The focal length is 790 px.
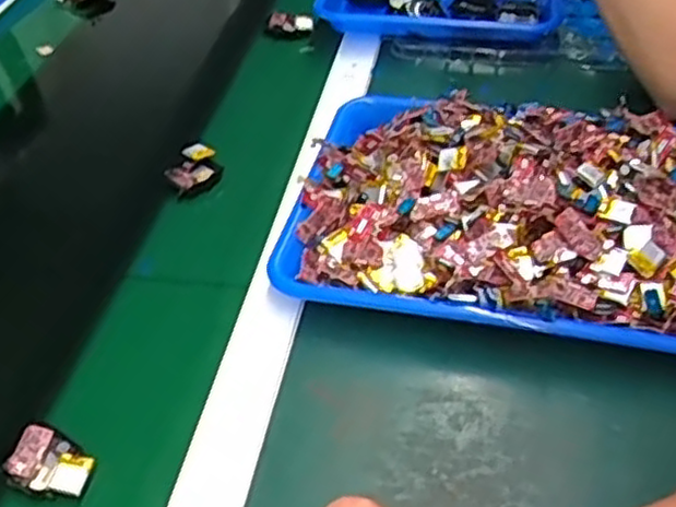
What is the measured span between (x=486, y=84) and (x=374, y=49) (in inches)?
4.75

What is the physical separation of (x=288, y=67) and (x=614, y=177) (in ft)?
1.374

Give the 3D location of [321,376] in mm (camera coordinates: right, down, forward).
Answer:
(-10, 77, 495)

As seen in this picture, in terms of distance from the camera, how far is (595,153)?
21.96 inches

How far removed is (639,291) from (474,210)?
122 mm

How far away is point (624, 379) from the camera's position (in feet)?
1.549

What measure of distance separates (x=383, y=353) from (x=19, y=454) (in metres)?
0.220

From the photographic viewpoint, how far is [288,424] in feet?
1.525

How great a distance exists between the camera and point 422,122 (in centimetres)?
60.4

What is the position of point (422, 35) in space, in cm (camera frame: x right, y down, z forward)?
(8.3, -21.6, 78.0)

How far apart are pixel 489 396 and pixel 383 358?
7.0cm

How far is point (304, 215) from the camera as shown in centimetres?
56.6

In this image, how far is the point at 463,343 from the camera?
0.494 metres

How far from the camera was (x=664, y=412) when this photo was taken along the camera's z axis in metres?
0.458

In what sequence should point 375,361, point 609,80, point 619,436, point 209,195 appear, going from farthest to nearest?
point 609,80
point 209,195
point 375,361
point 619,436

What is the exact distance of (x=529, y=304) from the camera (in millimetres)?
488

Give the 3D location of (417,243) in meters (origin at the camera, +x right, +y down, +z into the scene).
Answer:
(0.054, -0.007, 0.533)

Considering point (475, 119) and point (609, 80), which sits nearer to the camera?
point (475, 119)

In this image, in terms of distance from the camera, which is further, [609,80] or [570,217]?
[609,80]

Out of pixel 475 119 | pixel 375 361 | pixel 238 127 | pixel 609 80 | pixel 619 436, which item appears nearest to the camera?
pixel 619 436

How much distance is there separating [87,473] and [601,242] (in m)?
0.334

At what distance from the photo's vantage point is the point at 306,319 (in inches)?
20.35

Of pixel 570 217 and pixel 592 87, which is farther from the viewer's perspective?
pixel 592 87
